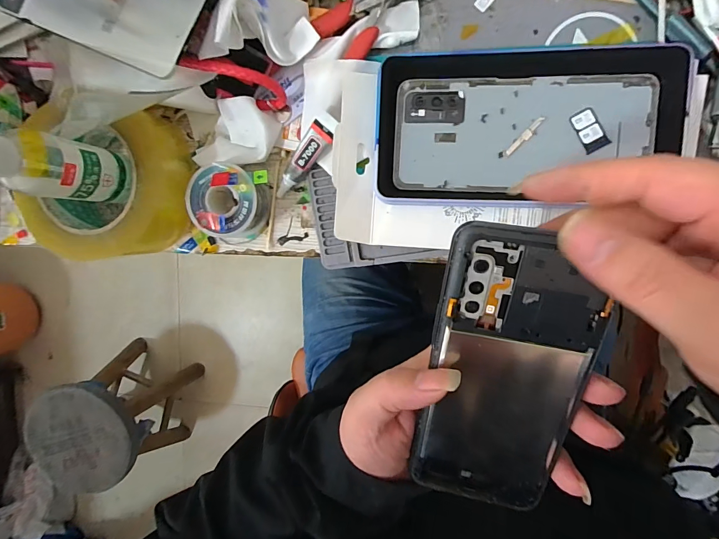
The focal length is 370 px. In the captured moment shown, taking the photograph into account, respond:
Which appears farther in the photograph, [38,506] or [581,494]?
[38,506]

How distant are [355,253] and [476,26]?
18.0cm

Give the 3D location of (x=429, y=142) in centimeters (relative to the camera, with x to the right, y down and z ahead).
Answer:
(4.8, -8.7, 25.5)

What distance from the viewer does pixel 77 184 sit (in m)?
0.24

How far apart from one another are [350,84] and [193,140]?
0.458 feet

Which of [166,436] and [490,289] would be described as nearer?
[490,289]

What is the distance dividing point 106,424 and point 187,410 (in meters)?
0.31

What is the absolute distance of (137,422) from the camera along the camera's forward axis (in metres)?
0.92

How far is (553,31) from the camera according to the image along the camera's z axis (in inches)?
9.97

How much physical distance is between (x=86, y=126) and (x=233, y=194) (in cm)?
10.0

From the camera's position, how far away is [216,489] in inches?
11.39

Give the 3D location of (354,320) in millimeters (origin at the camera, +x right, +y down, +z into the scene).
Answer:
(-7, 73, 531)

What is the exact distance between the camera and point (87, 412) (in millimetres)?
860

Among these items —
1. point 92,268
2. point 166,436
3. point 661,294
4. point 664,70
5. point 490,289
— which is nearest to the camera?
point 661,294

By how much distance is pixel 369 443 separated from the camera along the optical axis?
20.3 centimetres

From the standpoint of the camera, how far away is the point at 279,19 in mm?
261

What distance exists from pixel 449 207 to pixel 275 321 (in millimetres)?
952

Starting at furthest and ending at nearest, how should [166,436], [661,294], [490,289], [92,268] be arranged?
[92,268] > [166,436] > [490,289] > [661,294]

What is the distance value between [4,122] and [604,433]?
0.43 metres

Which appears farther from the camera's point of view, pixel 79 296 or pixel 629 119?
pixel 79 296

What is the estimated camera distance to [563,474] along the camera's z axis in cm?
19.9

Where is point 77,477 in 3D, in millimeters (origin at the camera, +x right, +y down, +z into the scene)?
(-688, 509, 912)

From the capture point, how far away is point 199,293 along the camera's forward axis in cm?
113.5
